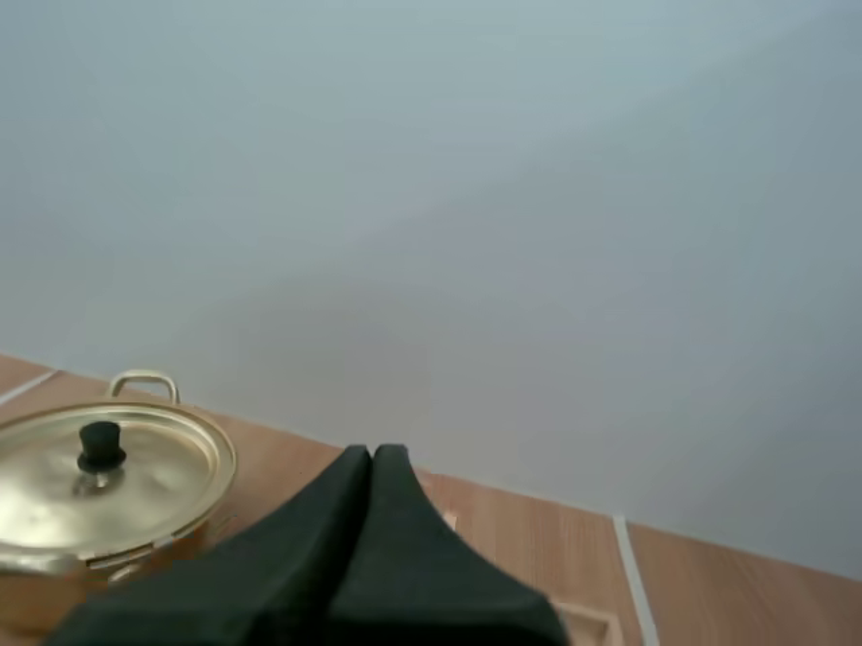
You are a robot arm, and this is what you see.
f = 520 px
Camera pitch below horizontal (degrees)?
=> 20
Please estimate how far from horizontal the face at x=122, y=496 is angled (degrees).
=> 7
